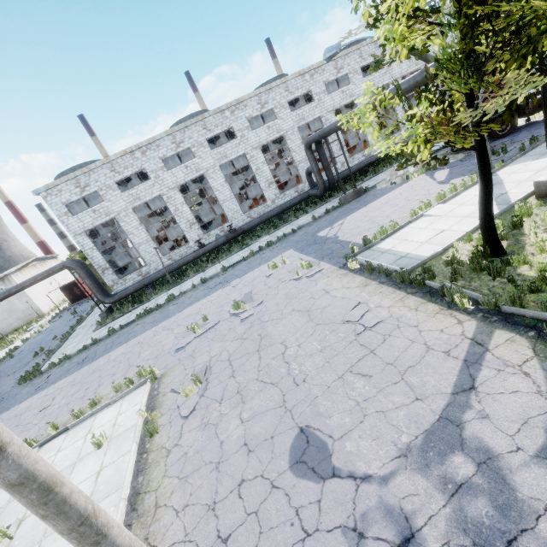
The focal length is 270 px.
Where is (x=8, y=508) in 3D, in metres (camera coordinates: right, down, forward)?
(-7.13, 6.30, 7.34)

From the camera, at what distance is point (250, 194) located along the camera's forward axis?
2488 inches

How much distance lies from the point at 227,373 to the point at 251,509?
3911 mm

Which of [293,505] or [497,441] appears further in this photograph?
[293,505]

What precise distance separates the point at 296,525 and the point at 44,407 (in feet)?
43.5

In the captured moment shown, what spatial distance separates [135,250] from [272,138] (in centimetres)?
2675

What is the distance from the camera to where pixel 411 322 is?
6723mm

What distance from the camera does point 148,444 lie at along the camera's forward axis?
707 cm

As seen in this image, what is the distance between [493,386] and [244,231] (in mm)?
21130

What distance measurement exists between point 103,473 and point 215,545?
4271 millimetres

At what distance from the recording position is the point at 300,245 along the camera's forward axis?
53.3ft

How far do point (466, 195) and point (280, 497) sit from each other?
13.2 metres

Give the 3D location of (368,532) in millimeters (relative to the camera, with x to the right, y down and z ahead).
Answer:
(1280, 3484, 3674)

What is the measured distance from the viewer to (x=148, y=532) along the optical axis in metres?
5.04

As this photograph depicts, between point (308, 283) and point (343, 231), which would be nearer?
point (308, 283)

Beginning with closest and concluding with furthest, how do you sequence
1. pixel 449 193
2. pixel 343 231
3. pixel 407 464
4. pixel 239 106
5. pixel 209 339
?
pixel 407 464, pixel 209 339, pixel 449 193, pixel 343 231, pixel 239 106

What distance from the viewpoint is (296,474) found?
15.6ft

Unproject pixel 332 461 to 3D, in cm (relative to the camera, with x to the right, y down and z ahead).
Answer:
(100, 323, 468)

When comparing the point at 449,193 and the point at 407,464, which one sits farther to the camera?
the point at 449,193

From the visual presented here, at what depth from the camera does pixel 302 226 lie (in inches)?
786

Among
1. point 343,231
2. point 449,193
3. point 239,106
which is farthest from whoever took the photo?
point 239,106

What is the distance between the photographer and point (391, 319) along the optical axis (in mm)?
7156

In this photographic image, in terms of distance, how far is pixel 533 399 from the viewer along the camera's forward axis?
4.17 metres
